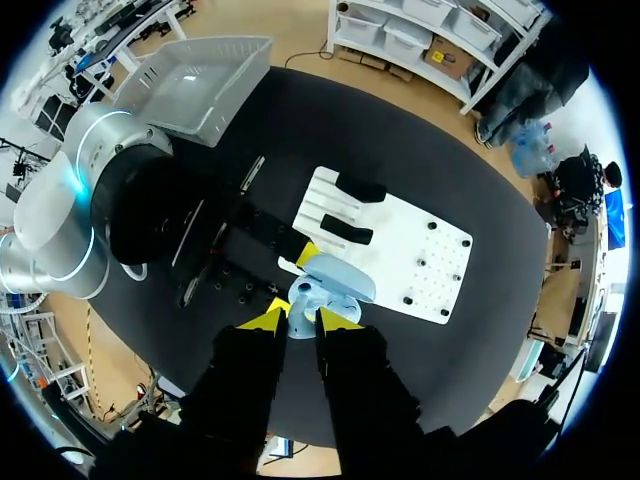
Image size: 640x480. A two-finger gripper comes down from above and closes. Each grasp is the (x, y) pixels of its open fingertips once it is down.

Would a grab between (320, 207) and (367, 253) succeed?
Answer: Yes

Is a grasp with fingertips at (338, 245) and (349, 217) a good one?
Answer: Yes

